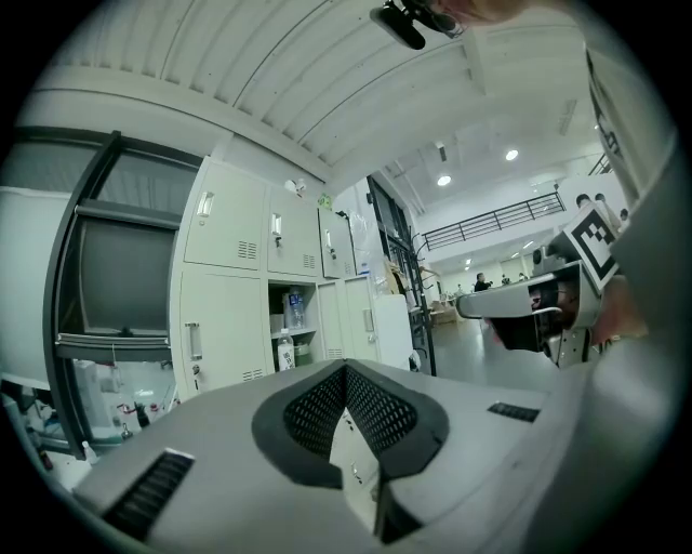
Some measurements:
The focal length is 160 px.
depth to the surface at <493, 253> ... 4.53 metres.
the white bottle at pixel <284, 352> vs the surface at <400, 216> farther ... The surface at <400, 216>.
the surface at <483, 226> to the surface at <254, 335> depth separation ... 3.93 metres.
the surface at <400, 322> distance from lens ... 1.20 metres.
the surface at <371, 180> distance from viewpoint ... 3.79 metres.
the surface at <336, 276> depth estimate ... 0.87 metres.
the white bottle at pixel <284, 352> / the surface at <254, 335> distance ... 0.14 metres.
